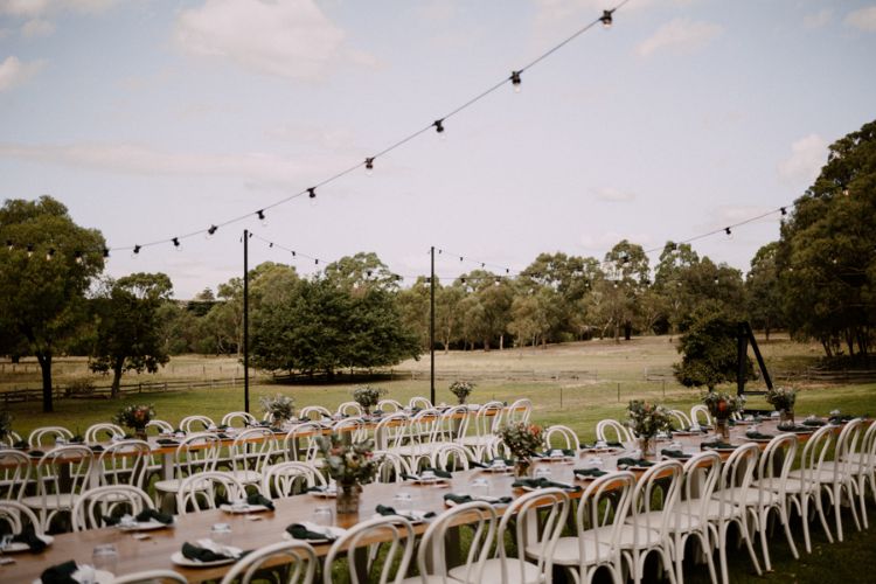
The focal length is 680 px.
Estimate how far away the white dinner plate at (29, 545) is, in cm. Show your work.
Edge pixels: (0, 543), (53, 542)
Real size: about 25.7 cm
Apparent size = sqrt((53 - 0)^2 + (543 - 542)^2) = 53 px
Depth = focal length * real size / apparent size = 680 * 25.7 / 53 = 329.7 cm
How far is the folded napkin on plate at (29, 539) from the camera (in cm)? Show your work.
Edge pixels: (22, 529), (44, 551)
Real size: about 15.1 cm
Apparent size = sqrt((44 - 22)^2 + (551 - 529)^2) = 31 px
Depth = focal length * real size / apparent size = 680 * 15.1 / 31 = 331.2 cm
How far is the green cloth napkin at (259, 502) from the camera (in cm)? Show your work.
Edge pixels: (246, 498), (274, 507)
Real size: about 18.4 cm
Apparent size = sqrt((274 - 246)^2 + (507 - 498)^2) = 29 px
Depth = focal length * real size / apparent size = 680 * 18.4 / 29 = 431.4 cm
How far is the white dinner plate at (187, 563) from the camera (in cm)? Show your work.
Edge pixels: (170, 557), (232, 564)
Real size: about 27.7 cm
Apparent size = sqrt((232 - 170)^2 + (564 - 557)^2) = 62 px
Depth = focal length * real size / apparent size = 680 * 27.7 / 62 = 303.8 cm
